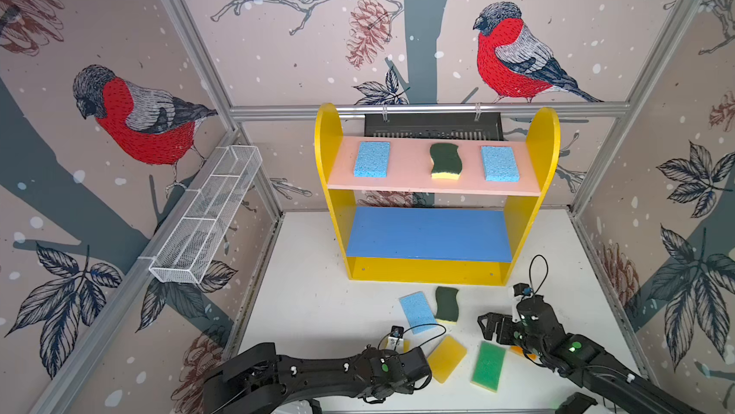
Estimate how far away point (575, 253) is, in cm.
111.8
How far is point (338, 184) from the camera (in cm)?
72.4
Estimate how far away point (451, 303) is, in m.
0.951
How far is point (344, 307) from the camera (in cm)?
97.2
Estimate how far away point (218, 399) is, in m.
0.439
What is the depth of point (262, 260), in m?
1.145
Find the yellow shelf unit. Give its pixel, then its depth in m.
(446, 244), 0.961 m
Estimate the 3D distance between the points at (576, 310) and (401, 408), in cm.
59.3
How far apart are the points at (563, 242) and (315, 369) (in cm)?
97.0
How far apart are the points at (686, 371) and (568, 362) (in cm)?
45.3
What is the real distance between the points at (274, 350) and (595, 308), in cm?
92.3
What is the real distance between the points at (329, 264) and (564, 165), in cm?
90.4
